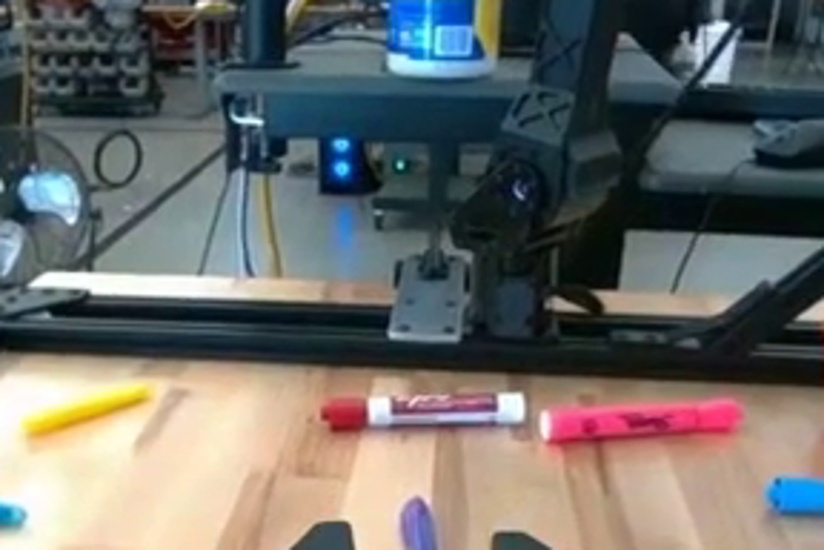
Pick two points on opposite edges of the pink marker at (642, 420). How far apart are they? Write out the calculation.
Actual span: about 11.5 cm
Endpoints: (541, 426), (738, 415)
Span in the image = sqrt((738 - 541)^2 + (426 - 415)^2) = 197 px
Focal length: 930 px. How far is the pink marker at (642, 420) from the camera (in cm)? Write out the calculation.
Distance from the camera = focal length * actual span / span in the image = 930 * 11.5 / 197 = 54.3 cm
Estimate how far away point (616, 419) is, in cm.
51.9
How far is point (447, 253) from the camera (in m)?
0.771
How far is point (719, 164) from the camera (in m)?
0.878
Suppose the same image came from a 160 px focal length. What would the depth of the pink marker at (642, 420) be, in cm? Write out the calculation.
Distance from the camera = focal length * actual span / span in the image = 160 * 11.5 / 197 = 9.3 cm
